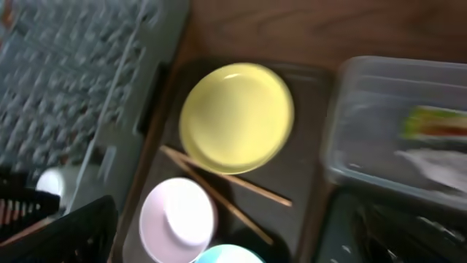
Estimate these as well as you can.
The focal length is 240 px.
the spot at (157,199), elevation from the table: 2.9 cm
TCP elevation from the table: 26.2 cm
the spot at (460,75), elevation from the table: 8.8 cm
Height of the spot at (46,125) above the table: 1.6 cm
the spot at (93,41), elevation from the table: 2.1 cm
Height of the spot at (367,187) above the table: 0.0 cm
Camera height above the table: 35.8 cm
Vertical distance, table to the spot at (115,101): 8.2 cm
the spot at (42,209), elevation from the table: 20.8 cm
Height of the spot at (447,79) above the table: 7.9 cm
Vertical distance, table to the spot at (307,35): 0.0 cm
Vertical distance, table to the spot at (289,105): 1.6 cm
